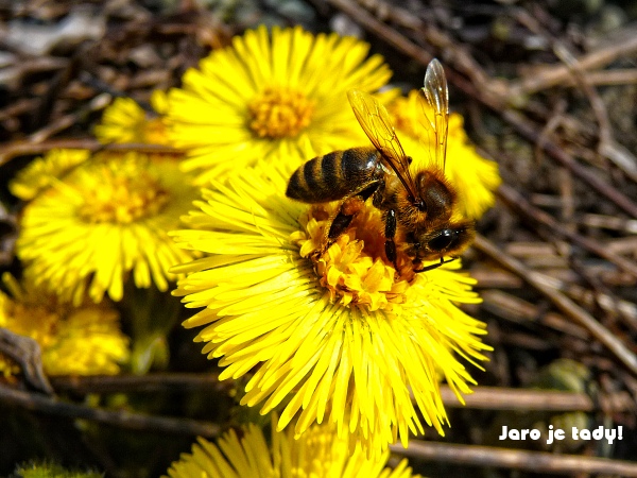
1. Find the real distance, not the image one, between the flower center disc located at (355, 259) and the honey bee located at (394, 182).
Between the flower center disc located at (355, 259) and the honey bee located at (394, 182), the distance is 0.005 m.
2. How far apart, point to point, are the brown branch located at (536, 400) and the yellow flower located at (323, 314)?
Taking depth into account, the brown branch located at (536, 400) and the yellow flower located at (323, 314) are 0.025 m apart.
